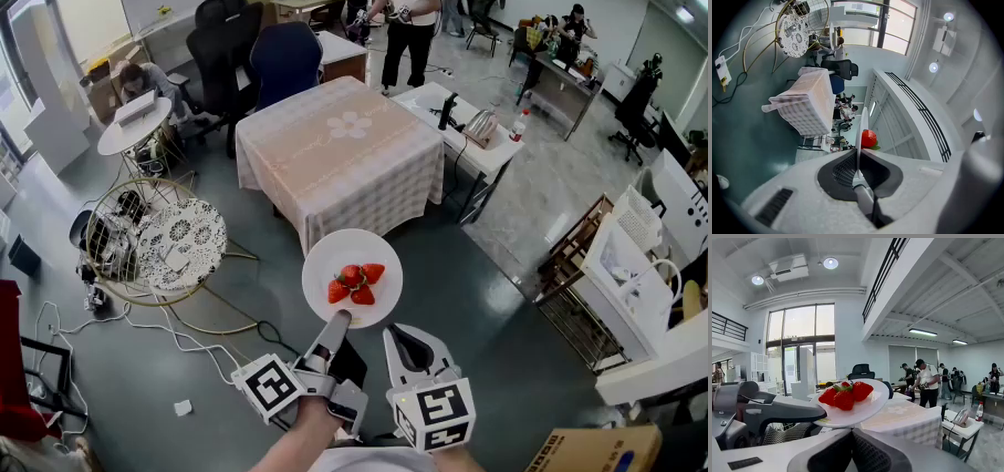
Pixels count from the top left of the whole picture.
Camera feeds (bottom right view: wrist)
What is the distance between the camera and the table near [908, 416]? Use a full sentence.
Relative to the camera, the table near [908, 416] sits at a depth of 65.0 centimeters.
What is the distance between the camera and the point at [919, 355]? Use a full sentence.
Relative to the camera, the point at [919, 355] sits at a depth of 502.2 centimeters.
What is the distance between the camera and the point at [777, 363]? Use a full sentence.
Relative to the camera, the point at [777, 363] sits at a depth of 401.5 centimeters.
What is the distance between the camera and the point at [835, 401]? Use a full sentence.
Relative to the camera, the point at [835, 401] sits at a depth of 13.7 centimeters.
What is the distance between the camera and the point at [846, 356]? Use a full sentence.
Relative to the camera, the point at [846, 356] sits at a depth of 433.5 centimeters.
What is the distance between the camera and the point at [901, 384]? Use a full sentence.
Relative to the camera, the point at [901, 384] sits at a depth of 420.7 centimeters.
